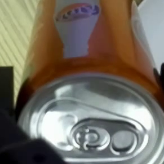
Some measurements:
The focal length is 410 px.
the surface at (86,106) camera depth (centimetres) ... 14.2
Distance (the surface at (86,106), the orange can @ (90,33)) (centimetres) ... 2.9
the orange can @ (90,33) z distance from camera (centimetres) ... 15.5
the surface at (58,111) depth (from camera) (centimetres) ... 14.3
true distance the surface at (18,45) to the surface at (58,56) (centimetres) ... 21.1
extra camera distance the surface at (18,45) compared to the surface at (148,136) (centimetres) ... 20.4
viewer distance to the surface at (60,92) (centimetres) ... 14.0
